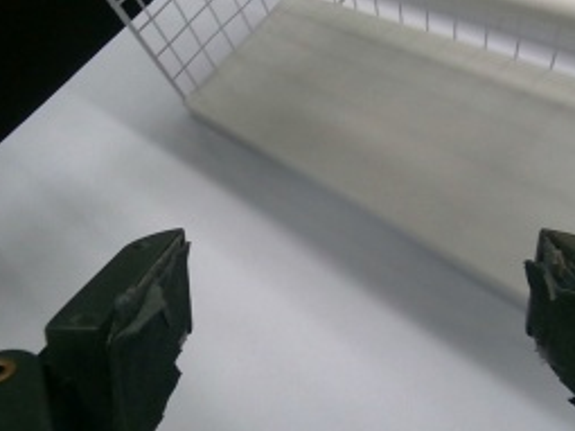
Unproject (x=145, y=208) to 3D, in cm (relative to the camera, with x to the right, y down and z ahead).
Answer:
(-11.8, -0.5, 41.6)

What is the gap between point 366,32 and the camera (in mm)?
408

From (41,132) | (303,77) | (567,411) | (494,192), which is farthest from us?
(41,132)

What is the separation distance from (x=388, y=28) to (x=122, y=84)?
27.3cm

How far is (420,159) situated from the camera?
33.1 cm

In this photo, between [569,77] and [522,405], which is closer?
[522,405]

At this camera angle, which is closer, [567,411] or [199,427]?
[567,411]

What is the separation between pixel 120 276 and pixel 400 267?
0.837 ft

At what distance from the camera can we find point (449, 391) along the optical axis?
0.267 meters

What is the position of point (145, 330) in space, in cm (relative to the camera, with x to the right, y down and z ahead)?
(-2.2, 1.8, 7.6)

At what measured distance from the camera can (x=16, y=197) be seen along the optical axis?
1.566 feet

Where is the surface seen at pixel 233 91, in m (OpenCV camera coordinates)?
(-0.046, -0.106, 0.429)

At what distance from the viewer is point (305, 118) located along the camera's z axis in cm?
38.5

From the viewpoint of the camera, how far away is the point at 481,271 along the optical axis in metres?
0.280

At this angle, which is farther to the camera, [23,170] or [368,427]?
[23,170]

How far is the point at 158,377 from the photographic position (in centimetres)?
8.0

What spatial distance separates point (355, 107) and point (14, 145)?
0.361 metres

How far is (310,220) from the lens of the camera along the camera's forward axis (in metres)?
0.356

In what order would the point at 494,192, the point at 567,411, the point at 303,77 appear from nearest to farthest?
1. the point at 567,411
2. the point at 494,192
3. the point at 303,77

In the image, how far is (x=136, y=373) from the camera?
73 millimetres

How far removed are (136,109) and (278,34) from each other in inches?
6.08

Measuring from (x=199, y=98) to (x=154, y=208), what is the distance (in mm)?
107
